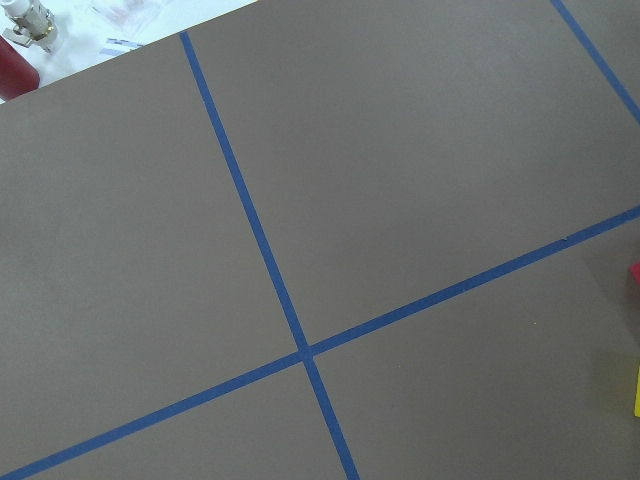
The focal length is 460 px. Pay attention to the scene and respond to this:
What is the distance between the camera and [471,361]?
42.2 cm

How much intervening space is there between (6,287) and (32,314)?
4.4cm

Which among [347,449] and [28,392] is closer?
[347,449]

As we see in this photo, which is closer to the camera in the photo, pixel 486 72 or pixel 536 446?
pixel 536 446

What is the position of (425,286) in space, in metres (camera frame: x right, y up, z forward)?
(0.101, -0.043, 0.444)

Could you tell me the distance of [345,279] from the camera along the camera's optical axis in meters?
0.452

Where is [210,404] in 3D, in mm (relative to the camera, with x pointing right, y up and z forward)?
(-102, -151, 431)

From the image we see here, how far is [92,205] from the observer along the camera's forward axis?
0.497 m

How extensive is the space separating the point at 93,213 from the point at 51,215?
4.7 centimetres

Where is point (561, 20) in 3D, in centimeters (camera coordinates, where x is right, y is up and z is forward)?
(26.6, 24.4, 50.9)

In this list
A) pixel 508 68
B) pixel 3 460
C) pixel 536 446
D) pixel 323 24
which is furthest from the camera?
pixel 323 24

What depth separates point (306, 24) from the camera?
1.758 feet

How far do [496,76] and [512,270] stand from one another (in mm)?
212

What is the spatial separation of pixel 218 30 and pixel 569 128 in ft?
1.322

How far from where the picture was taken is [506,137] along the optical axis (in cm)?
47.8

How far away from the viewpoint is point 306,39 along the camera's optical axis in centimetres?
53.0

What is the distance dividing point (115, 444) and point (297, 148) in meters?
0.338

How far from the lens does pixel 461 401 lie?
0.414m

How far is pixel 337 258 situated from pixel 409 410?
6.09 inches

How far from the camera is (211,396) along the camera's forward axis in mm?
433

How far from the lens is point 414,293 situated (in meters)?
0.443

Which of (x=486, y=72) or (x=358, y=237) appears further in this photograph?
(x=486, y=72)

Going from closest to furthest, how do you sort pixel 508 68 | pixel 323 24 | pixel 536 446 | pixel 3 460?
pixel 536 446 → pixel 3 460 → pixel 508 68 → pixel 323 24
